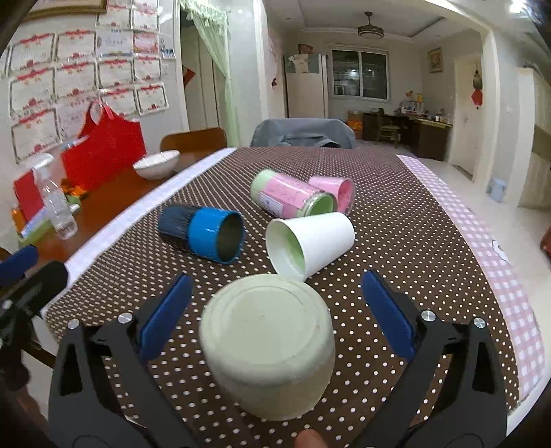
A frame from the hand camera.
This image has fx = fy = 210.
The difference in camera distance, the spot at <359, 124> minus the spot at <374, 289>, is 405.3 centimetres.
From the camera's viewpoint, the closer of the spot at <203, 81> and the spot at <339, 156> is the spot at <339, 156>.
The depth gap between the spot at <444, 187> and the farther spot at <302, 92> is 292.0 centimetres.
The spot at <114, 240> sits 31.0 centimetres from the camera.
